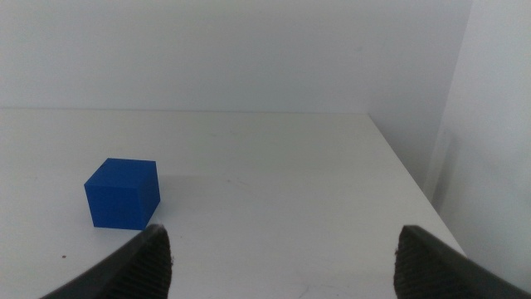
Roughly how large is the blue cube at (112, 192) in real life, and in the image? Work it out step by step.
True span ≈ 7.6 cm
Edge pixels: (86, 191), (159, 196)
Span in the image = √((159 − 86)² + (196 − 191)²) = 73 px
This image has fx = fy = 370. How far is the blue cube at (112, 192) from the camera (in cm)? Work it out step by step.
Distance from the camera = focal length × true span ÷ span in the image = 370 × 7.6 ÷ 73 = 38.5 cm
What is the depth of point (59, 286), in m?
0.306
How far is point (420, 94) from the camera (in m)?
0.644
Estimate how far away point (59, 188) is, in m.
0.430
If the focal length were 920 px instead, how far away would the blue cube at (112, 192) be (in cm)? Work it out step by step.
Distance from the camera = focal length × true span ÷ span in the image = 920 × 7.6 ÷ 73 = 95.8 cm
